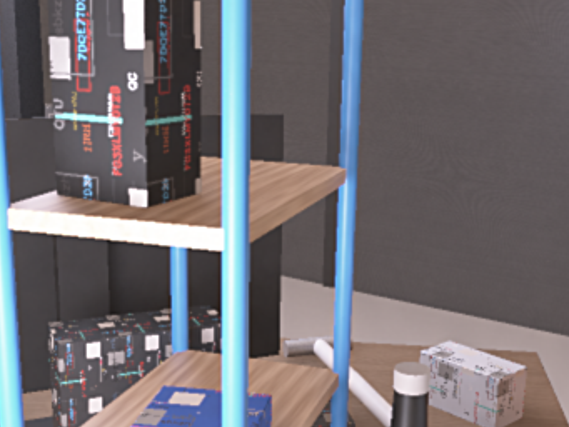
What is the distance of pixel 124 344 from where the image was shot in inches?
32.69

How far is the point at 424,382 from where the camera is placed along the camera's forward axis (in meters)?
0.694

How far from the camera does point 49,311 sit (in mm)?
993

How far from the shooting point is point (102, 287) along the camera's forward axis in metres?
0.986

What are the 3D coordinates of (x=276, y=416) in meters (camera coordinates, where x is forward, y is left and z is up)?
(0.685, 0.007, -0.163)

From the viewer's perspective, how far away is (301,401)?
71.4 cm

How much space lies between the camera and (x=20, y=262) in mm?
970

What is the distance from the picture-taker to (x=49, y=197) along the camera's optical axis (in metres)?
0.585

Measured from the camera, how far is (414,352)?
4.509 feet

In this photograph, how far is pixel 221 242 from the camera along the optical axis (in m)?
0.504
